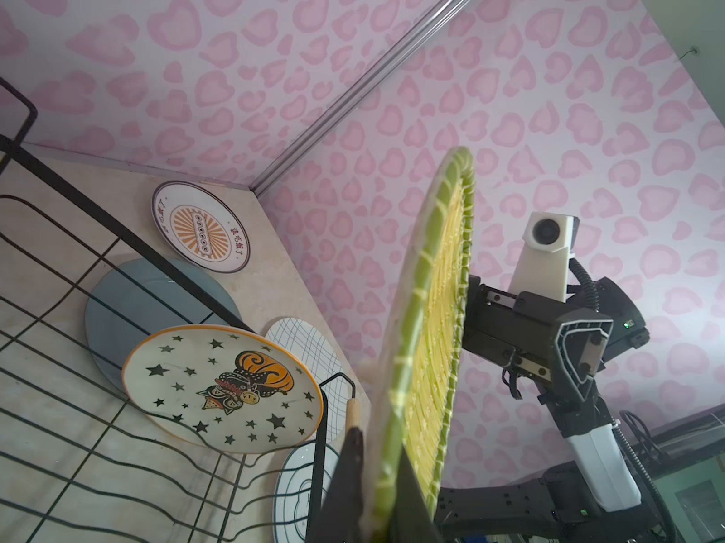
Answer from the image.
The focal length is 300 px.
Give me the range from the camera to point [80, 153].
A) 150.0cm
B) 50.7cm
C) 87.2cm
B
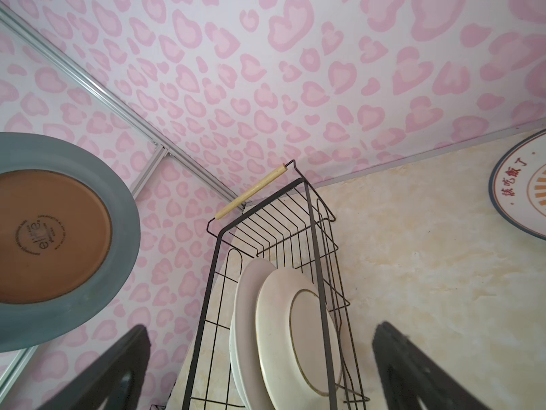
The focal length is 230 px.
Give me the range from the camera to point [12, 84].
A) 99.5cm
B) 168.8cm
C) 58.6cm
C
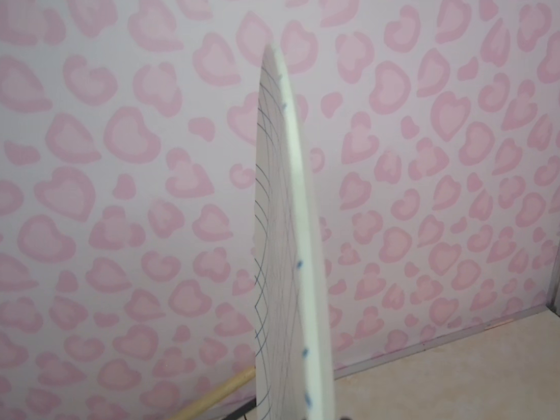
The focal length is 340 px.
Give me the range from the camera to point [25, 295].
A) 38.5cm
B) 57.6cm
B
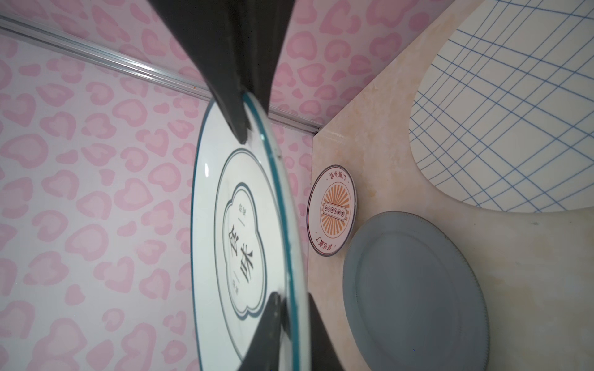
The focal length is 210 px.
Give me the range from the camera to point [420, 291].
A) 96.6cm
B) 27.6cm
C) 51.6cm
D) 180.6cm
B
